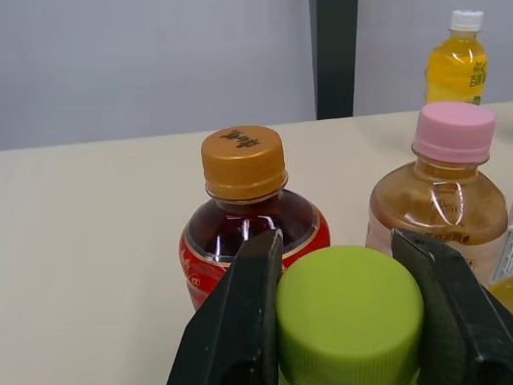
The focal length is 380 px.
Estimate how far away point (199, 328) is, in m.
0.065
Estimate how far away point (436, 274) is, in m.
0.073
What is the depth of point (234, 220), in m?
0.138
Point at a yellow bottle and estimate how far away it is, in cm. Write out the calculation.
Pixel: (457, 62)
Endpoints: (429, 55), (485, 58)
Size in the image = √((485 − 429)² + (58 − 55)²) = 56 px
True size ≈ 5.5 cm
Depth = focal length × true size / size in the image = 380 × 5.5 / 56 = 37.3 cm
